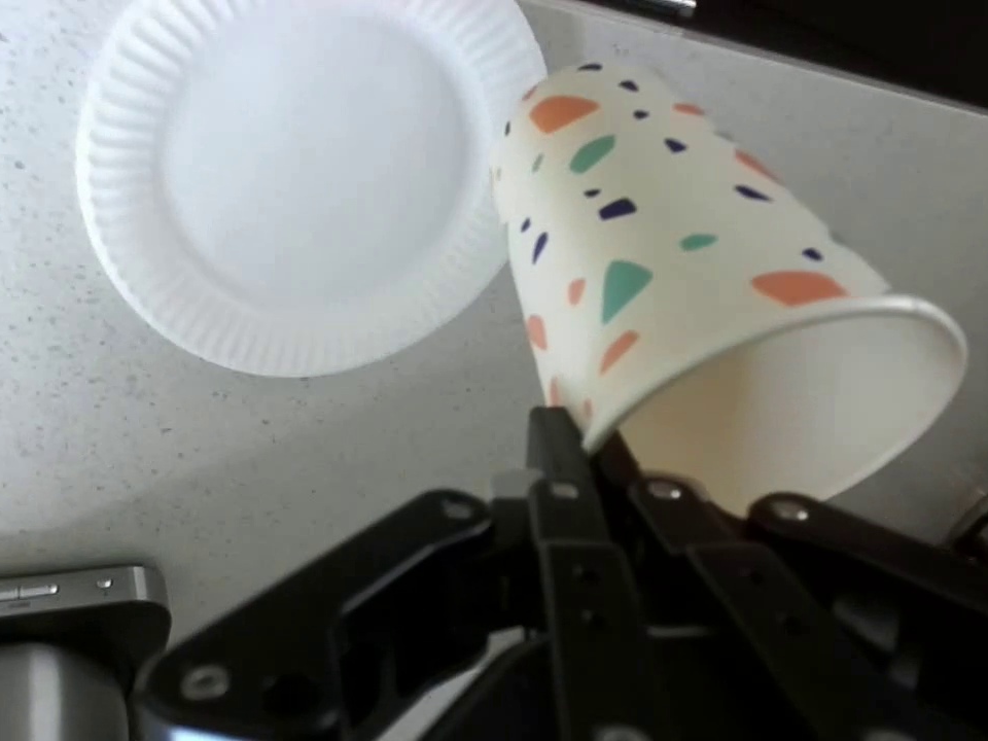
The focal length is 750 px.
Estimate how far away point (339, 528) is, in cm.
54.4
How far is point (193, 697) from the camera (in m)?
0.082
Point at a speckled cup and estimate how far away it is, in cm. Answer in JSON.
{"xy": [660, 247], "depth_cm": 15.4}
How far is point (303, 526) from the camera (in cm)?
52.6
